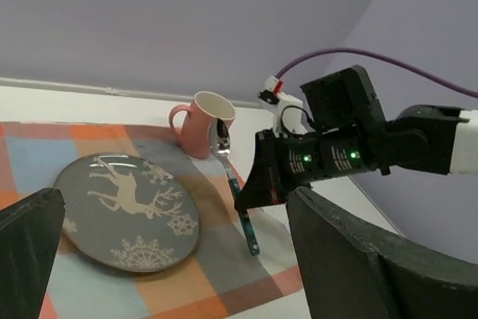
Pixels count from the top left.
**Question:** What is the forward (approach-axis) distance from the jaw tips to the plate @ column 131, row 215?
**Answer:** ~208mm

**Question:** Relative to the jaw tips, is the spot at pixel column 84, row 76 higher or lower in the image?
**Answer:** higher

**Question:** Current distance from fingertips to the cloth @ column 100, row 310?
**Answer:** ~362mm

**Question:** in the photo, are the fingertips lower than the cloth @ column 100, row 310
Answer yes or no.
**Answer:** no

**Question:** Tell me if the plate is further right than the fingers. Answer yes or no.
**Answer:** no

